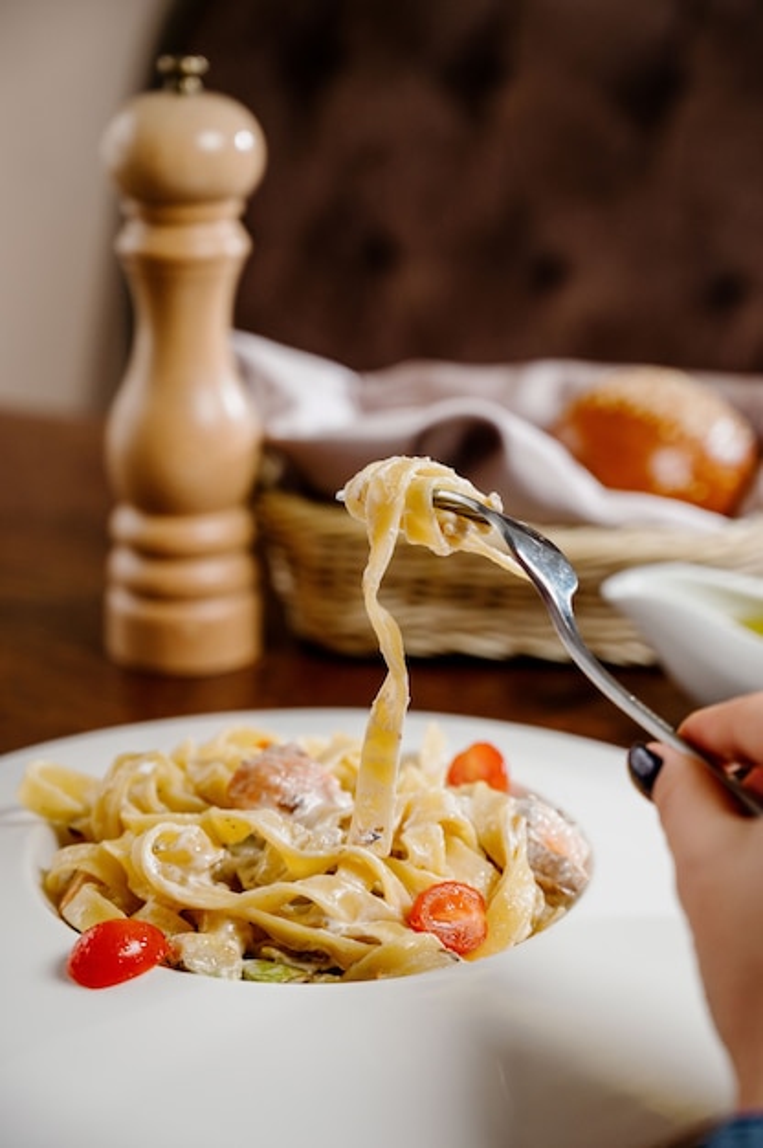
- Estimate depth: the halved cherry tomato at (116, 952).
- Approx. 612mm
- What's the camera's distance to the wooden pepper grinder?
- Approx. 927mm
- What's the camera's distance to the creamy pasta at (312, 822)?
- Approx. 703mm
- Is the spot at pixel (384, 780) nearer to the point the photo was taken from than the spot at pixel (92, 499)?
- Yep
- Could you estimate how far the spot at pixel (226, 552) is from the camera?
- Approx. 948mm
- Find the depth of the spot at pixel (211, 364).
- Approx. 931mm
